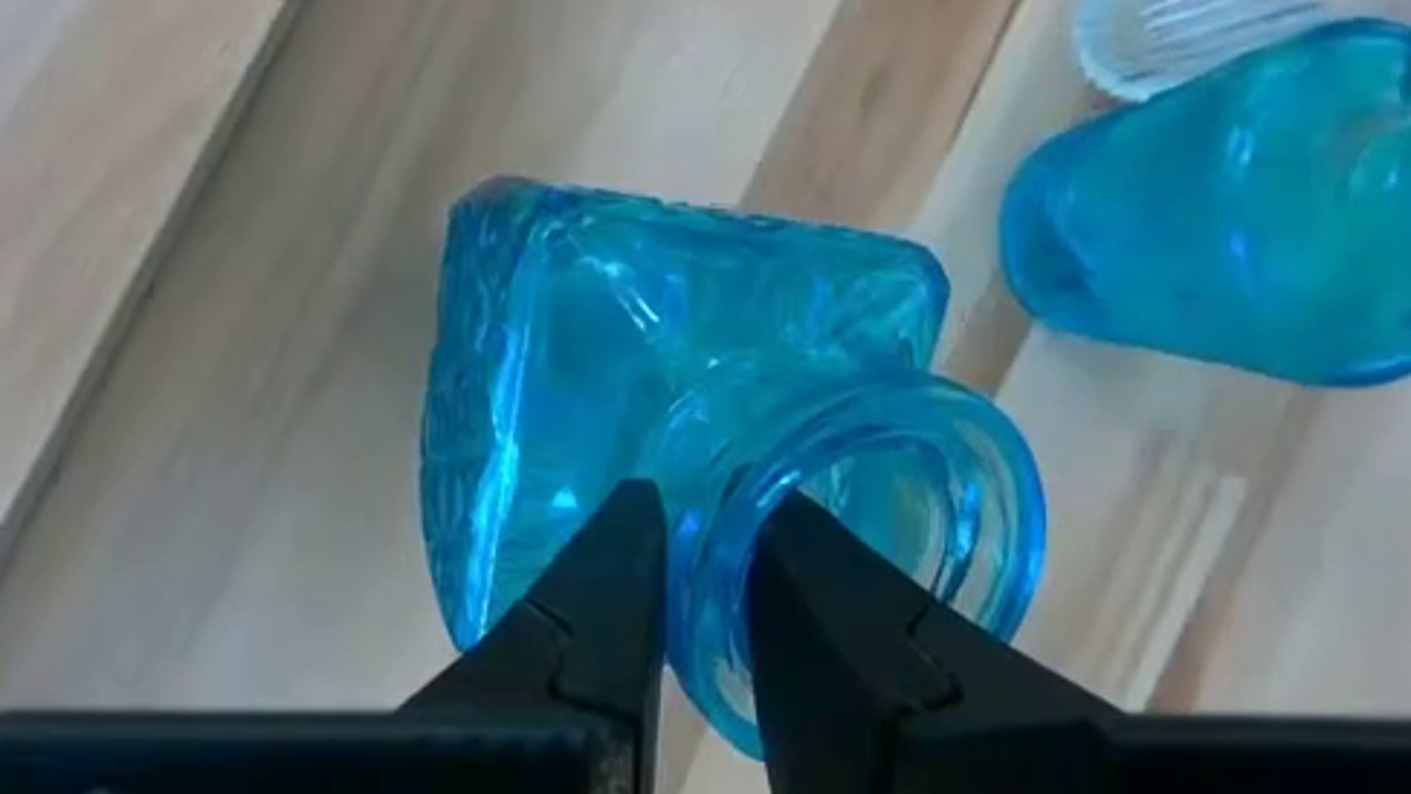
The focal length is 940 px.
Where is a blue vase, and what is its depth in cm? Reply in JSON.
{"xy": [1276, 224], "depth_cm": 16.9}
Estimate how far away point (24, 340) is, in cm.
15.7
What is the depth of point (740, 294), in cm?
12.0
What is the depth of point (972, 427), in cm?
10.8
